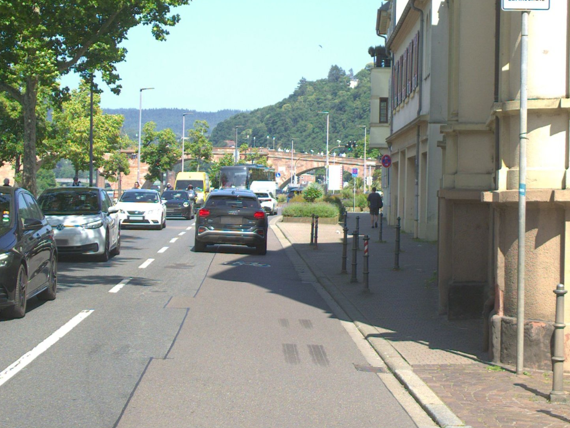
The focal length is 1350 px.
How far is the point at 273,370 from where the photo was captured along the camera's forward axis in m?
12.0

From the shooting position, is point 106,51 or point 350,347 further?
point 106,51

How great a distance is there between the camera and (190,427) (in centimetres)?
895

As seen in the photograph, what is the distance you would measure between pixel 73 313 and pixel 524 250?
650 cm

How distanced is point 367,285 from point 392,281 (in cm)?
101

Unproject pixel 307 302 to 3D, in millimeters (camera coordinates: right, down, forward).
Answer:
(330, 1274, 19528)

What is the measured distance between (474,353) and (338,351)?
4.69 feet

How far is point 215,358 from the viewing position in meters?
12.7

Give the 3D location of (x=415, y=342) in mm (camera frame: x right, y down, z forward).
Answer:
(1374, 1347, 14245)

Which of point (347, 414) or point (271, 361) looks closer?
point (347, 414)

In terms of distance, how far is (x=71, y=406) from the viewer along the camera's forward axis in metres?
9.50

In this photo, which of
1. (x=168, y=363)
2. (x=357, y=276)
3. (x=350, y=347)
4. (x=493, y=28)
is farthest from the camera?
(x=357, y=276)

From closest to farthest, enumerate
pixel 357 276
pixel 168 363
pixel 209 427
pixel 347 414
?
pixel 209 427
pixel 347 414
pixel 168 363
pixel 357 276

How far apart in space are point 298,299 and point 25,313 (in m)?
5.51

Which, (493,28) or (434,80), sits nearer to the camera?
(493,28)

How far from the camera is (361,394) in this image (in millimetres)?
10754

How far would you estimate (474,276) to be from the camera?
16.4 m

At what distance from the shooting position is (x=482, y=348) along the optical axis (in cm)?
1367

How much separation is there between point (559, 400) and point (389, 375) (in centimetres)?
185

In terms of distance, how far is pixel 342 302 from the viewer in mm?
20140

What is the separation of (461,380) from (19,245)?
624 cm

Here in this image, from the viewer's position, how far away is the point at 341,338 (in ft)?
48.9

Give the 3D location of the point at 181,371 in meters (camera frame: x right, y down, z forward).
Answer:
(-0.89, 1.35, 11.64)
